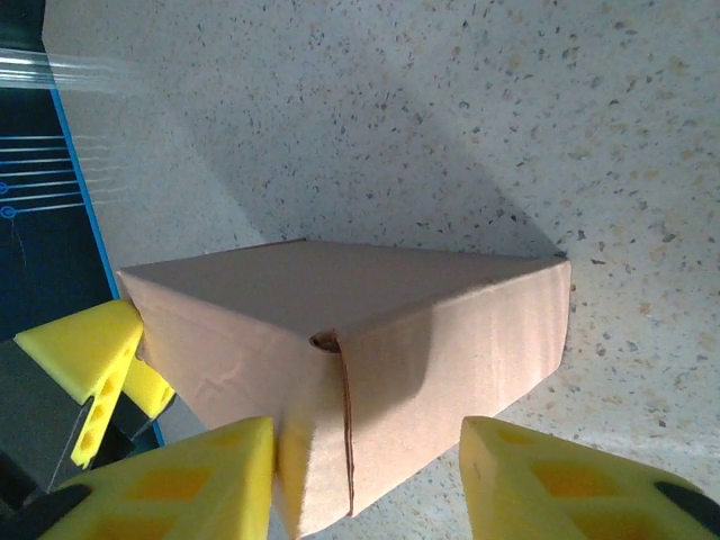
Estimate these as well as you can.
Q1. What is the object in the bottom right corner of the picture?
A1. A yellow gripper finger

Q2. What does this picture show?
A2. A brown cardboard box sits on a pale speckled surface between two yellow gripper fingers, with another yellow gripper-like piece touching its far left corner.

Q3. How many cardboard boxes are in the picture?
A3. There is one cardboard box.

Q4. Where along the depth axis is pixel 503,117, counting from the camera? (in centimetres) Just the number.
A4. 15.4

